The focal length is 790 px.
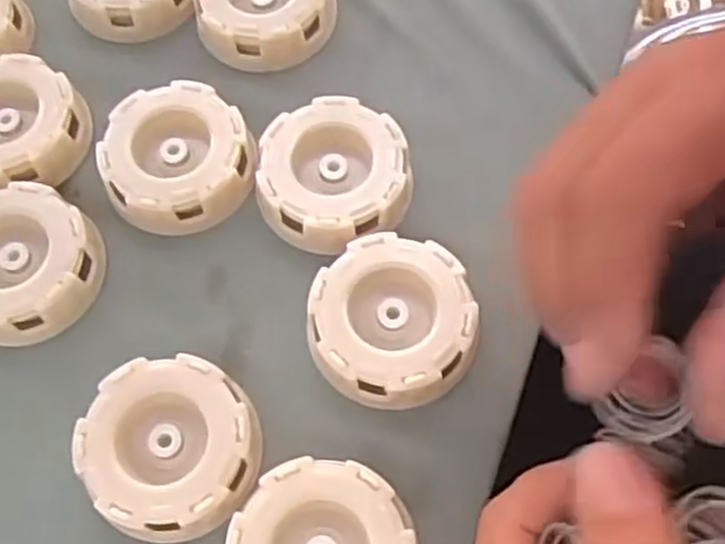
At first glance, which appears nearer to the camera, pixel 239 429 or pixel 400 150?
pixel 239 429

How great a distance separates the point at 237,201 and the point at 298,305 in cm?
5.0

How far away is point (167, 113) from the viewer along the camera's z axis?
1.058 ft

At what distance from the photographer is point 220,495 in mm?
262

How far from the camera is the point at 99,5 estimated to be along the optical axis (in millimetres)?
344

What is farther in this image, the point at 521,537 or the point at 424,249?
the point at 424,249

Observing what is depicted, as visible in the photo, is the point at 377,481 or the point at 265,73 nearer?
the point at 377,481

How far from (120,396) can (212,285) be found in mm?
60

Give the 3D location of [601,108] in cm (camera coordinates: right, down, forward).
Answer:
(6.2, -4.2, 20.9)

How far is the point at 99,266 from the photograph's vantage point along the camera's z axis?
1.013ft

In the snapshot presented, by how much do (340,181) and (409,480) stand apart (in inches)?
4.65

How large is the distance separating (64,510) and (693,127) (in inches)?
9.23

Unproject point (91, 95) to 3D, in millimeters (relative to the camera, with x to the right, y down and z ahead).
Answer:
(-123, -80, 355)

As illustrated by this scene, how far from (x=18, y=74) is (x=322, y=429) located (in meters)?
0.195

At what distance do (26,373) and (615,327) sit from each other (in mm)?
220

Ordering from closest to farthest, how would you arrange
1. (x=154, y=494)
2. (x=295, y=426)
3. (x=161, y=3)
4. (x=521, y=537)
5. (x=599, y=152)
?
(x=599, y=152) < (x=521, y=537) < (x=154, y=494) < (x=295, y=426) < (x=161, y=3)

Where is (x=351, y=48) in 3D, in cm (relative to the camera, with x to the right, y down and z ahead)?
(-0.5, -10.0, 35.8)

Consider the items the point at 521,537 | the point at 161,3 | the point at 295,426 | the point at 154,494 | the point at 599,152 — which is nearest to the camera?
the point at 599,152

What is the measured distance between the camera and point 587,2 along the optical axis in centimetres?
36.4

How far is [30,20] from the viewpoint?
353 mm

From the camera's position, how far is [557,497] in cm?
21.8

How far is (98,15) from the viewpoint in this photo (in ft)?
1.149

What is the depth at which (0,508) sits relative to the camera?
0.911 ft
